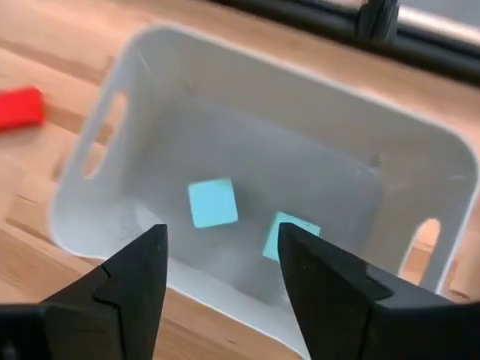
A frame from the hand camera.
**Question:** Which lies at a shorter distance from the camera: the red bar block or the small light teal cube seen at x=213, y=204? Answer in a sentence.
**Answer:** Of the red bar block and the small light teal cube seen at x=213, y=204, the lower depth value goes to the small light teal cube.

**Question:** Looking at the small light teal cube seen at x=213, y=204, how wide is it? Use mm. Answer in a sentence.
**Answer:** The width across the small light teal cube seen at x=213, y=204 works out to 29 mm.

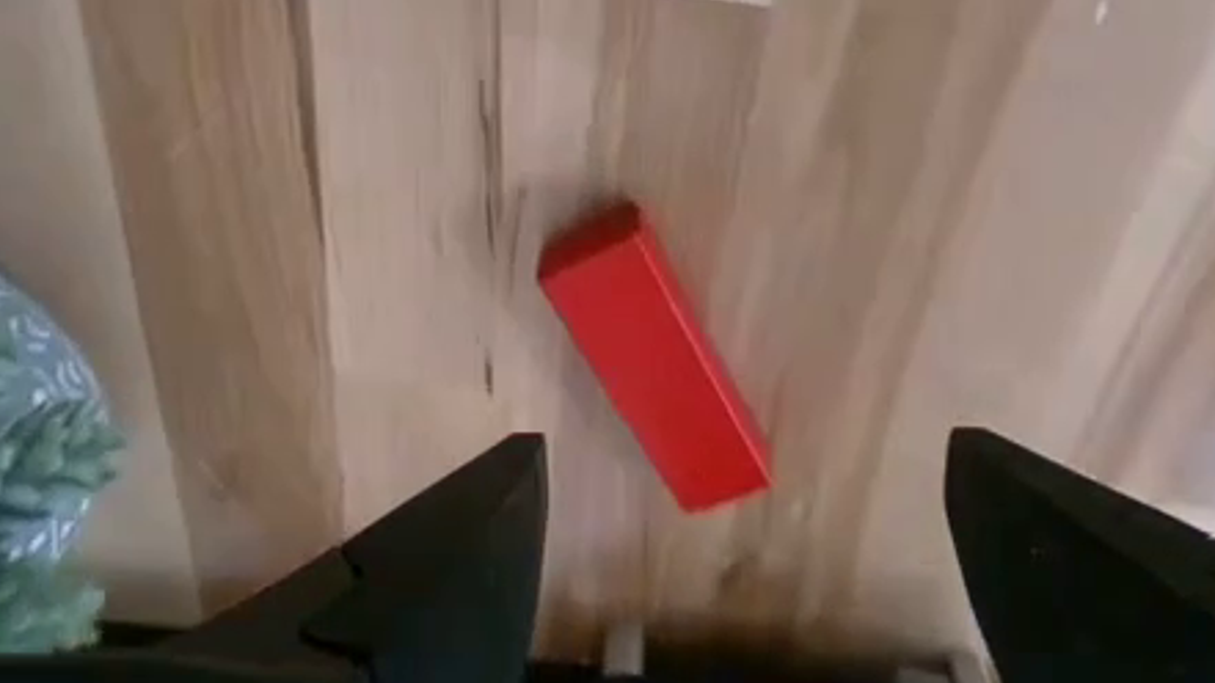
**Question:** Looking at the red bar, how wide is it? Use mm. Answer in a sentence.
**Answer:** The width across the red bar works out to 26 mm.

